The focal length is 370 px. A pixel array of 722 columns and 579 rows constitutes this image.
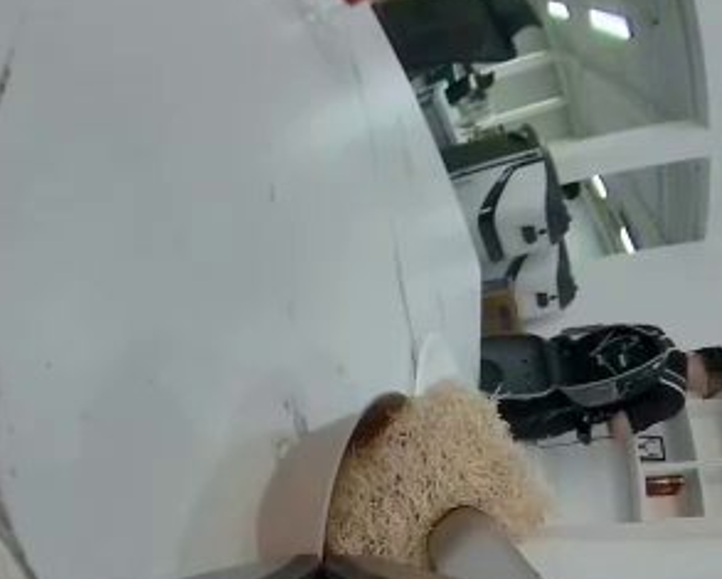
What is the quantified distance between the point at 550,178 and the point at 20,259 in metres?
2.287

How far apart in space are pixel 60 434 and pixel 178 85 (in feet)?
0.491

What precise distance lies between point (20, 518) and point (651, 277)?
3438 mm

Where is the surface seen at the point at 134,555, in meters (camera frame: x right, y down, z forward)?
(-0.068, 0.078, 0.081)

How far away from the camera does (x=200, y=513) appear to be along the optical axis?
0.350 ft

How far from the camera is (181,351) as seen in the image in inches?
4.74

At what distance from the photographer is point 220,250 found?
0.151 m

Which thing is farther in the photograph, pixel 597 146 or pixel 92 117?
pixel 597 146

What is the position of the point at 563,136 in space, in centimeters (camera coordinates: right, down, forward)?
(364.9, -286.6, 648.3)

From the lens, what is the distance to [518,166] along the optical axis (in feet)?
6.649

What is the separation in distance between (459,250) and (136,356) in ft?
1.832

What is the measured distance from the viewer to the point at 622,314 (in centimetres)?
245.3

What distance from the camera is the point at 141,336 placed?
108 mm

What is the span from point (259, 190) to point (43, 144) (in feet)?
0.341

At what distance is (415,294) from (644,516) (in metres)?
1.999

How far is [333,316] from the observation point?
22.0 centimetres

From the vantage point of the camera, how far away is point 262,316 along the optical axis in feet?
0.538

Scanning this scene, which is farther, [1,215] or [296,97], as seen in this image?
[296,97]

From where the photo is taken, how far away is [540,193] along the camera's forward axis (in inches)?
77.27

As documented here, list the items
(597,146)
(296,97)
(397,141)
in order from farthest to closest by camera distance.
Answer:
(597,146), (397,141), (296,97)

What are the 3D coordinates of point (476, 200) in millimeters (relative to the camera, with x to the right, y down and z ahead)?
(638, -500, 2083)

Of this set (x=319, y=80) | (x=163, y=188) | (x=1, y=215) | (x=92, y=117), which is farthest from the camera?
(x=319, y=80)
